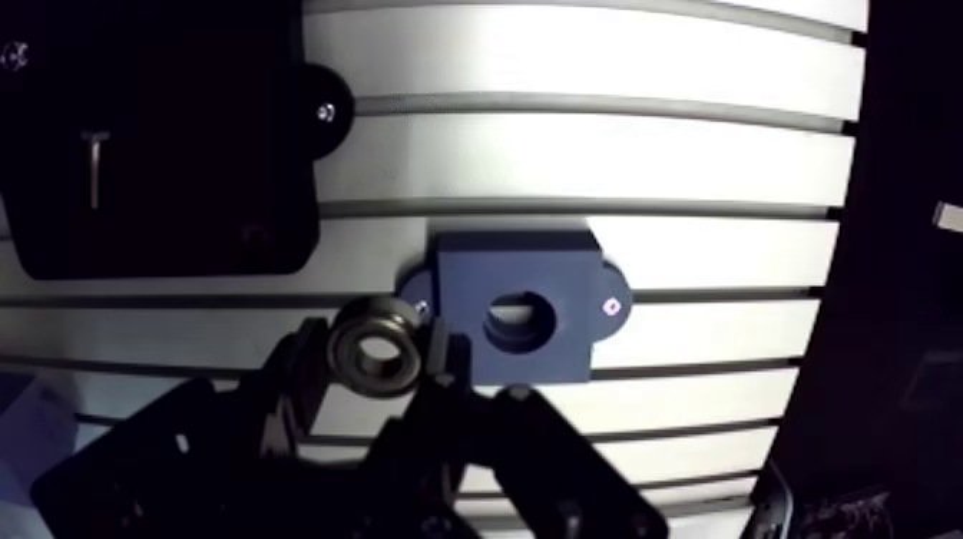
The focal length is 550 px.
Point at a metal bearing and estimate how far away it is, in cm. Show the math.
Position in the image: (379, 317)
Opposite edges: (327, 347), (416, 347)
Span in the image = 416 − 327 = 89 px
True span ≈ 2.9 cm
Distance from the camera = focal length × true span / span in the image = 550 × 2.9 / 89 = 17.9 cm
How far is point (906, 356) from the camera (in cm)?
150.7
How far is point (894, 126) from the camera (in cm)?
114.9
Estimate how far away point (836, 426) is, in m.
1.621
